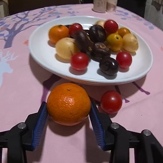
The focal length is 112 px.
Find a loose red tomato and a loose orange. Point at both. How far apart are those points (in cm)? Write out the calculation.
Loose red tomato: pixel (111, 102), depth: about 12.6 cm
Loose orange: pixel (68, 102), depth: about 9.9 cm
Offset in the image plane: about 5.2 cm
Depth offset = 12.6 - 9.9 = 2.7 cm
Total distance = sqrt(offset in the image plane^2 + depth offset^2) = sqrt(5.2^2 + 2.7^2) = 5.9 cm
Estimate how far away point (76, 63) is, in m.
0.162
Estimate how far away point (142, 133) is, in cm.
6.3
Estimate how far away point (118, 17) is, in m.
0.421
